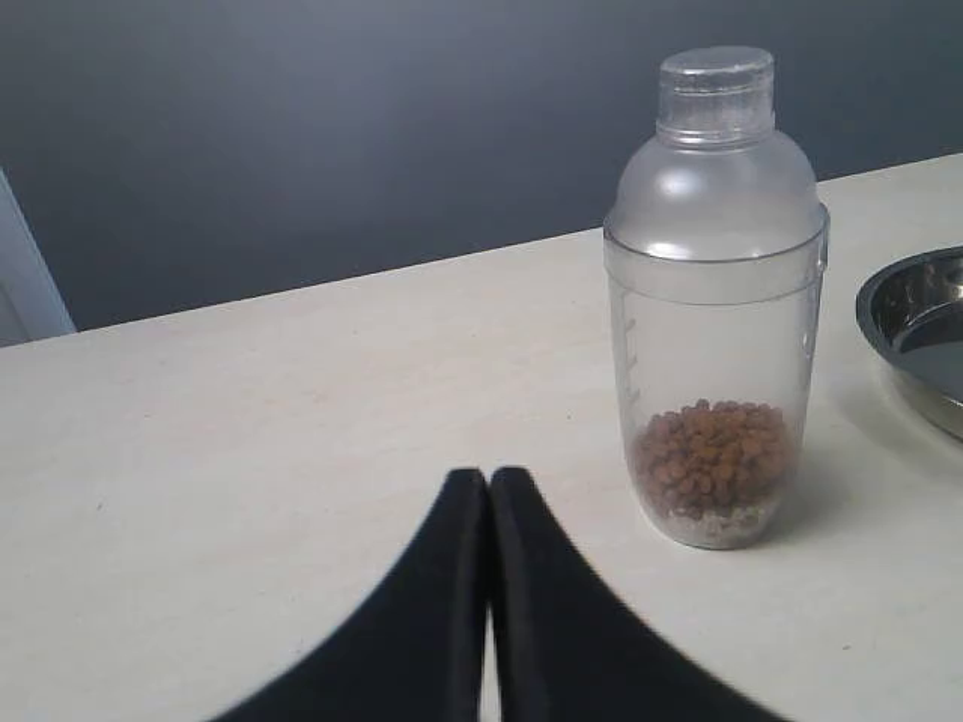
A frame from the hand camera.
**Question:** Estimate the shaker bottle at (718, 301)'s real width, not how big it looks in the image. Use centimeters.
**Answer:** 8.3 centimeters

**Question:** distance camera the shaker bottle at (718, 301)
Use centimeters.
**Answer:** 27.8 centimeters

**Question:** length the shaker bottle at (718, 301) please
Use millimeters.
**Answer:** 218 millimeters

